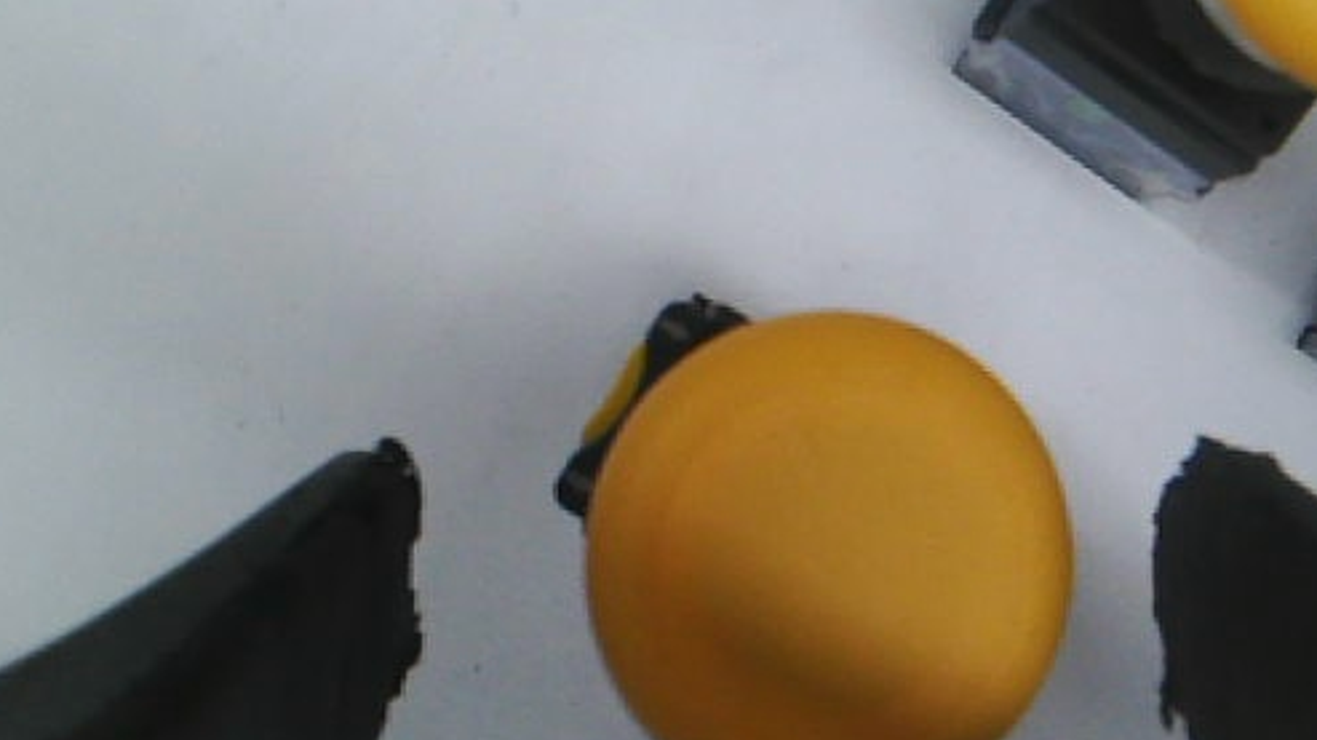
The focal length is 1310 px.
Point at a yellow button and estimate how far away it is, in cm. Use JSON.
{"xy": [832, 538], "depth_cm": 10.2}
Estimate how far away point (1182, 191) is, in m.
0.173
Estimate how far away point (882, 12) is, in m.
0.184
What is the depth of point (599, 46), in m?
0.178
